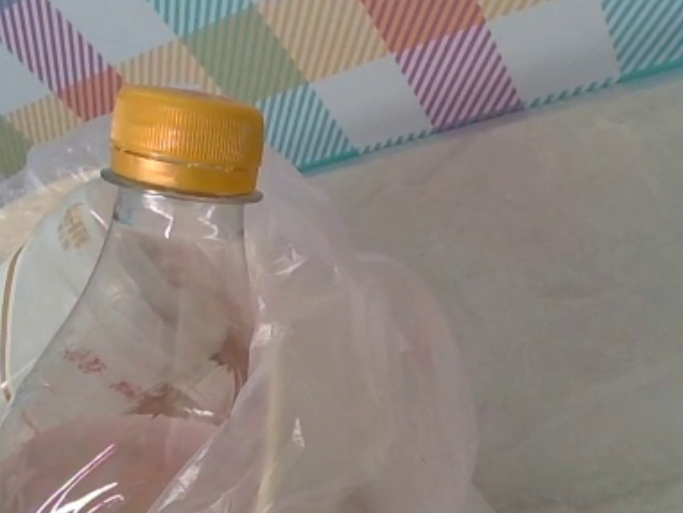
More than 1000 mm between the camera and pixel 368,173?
no
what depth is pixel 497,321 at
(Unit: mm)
498 mm, roughly.
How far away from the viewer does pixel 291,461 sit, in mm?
131 mm.
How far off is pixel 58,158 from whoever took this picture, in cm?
27.1 cm or so.
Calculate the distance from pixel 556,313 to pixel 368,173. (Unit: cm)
Looks like 26.1 cm.
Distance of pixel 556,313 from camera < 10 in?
no
